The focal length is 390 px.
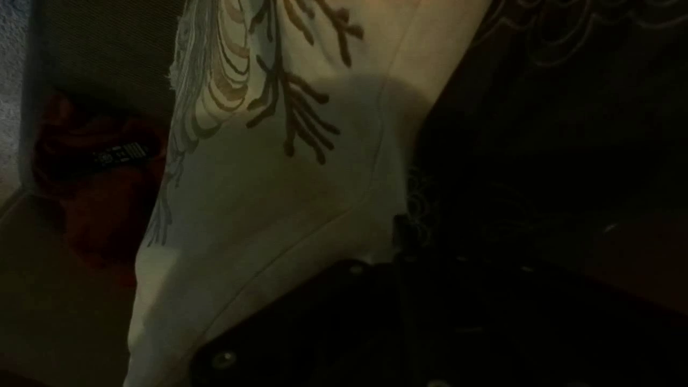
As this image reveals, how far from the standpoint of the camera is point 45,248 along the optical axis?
871mm

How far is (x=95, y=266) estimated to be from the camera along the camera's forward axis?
0.838m

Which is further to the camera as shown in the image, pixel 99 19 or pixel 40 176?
pixel 40 176

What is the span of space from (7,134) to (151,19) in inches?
18.20

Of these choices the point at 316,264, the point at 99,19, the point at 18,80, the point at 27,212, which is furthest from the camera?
the point at 27,212

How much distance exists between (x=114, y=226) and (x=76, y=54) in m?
0.336

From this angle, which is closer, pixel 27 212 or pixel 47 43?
pixel 47 43

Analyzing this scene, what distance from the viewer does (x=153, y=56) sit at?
0.752 m

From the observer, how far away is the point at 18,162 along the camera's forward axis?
87.7 centimetres

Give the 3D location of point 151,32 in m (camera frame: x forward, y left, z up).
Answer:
(0.725, 0.361, 0.302)

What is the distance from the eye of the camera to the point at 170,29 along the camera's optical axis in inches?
28.53

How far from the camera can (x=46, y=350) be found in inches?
32.59

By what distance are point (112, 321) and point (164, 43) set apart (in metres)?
0.588

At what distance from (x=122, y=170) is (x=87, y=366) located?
0.416 m

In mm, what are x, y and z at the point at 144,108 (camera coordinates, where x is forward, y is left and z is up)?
(813, 418, 182)

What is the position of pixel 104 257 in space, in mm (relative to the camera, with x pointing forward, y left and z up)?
(826, 509, -128)

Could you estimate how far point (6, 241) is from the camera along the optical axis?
2.878ft

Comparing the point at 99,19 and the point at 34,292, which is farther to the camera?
the point at 34,292

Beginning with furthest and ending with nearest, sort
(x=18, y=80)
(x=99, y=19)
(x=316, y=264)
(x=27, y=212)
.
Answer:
(x=27, y=212) > (x=18, y=80) > (x=99, y=19) > (x=316, y=264)

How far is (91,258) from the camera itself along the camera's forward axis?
821 millimetres

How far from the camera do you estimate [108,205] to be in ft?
2.626

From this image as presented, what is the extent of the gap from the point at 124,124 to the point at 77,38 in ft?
0.555

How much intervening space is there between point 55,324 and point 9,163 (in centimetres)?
39.6
